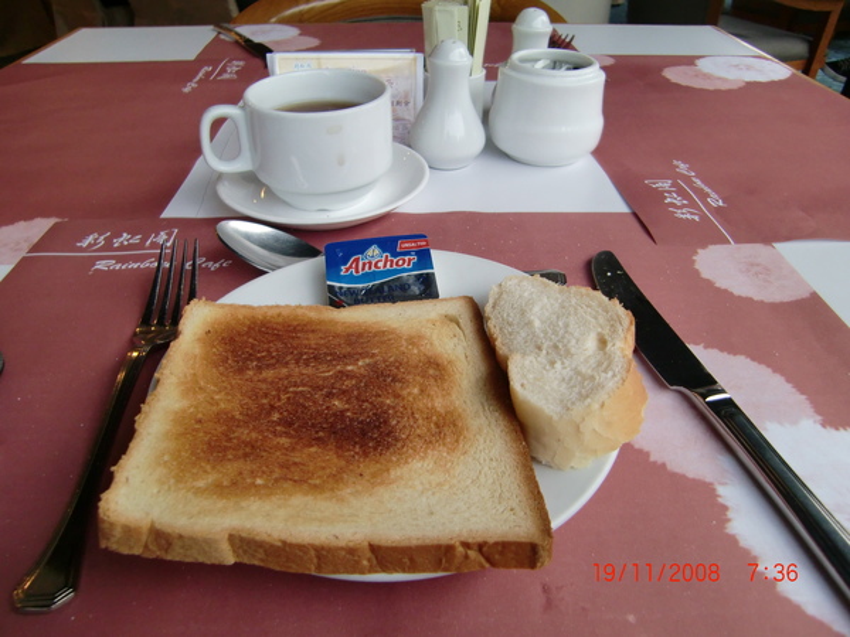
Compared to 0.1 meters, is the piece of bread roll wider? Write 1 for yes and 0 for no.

0

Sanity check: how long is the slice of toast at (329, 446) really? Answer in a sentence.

A ruler laid along the slice of toast at (329, 446) would read about 0.126 meters.

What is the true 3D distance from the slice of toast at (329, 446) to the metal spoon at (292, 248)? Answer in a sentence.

The direct distance between the slice of toast at (329, 446) and the metal spoon at (292, 248) works out to 0.121 meters.

